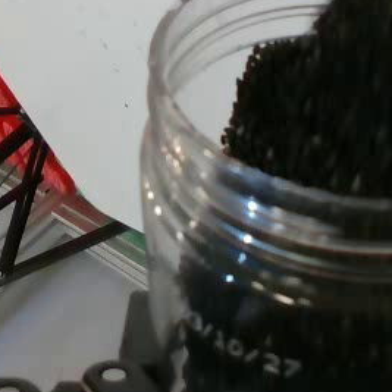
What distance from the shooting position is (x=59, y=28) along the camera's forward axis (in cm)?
64.6

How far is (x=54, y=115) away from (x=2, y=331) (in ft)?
1.617

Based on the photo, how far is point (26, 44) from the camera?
2.393ft

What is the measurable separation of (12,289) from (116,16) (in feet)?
2.514

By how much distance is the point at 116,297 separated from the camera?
1150 millimetres

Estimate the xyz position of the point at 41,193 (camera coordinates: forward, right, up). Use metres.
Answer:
(1.284, -0.225, 0.004)

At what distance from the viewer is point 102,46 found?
0.611 m

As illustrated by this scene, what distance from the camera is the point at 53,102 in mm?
787

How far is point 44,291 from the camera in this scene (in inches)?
48.45

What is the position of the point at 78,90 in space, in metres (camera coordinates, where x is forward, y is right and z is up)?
(0.712, -0.095, 0.086)

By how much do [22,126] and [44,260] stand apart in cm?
20.1

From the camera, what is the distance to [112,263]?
3.776 ft

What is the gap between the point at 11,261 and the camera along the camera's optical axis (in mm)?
935

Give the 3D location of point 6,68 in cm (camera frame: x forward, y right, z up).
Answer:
(82.2, -17.8, 12.0)

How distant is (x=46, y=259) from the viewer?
0.931 meters
